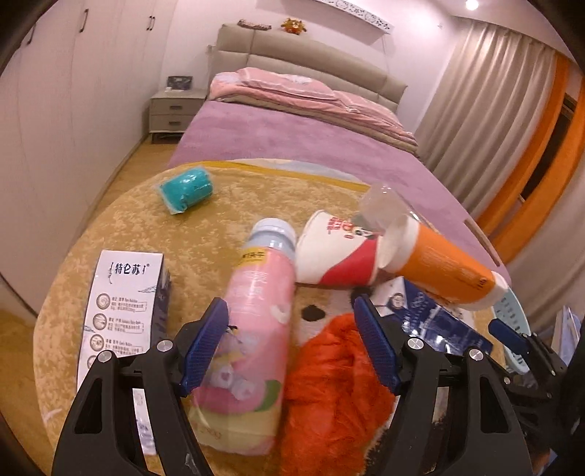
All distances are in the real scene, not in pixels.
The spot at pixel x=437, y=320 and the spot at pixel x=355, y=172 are 33.4 in apart.
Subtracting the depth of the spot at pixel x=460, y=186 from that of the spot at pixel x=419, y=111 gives 15.6 in.
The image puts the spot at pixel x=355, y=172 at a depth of 35.2 in.
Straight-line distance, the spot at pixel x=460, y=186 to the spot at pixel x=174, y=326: 93.8 in.
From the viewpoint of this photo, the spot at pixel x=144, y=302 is 4.4 in away.
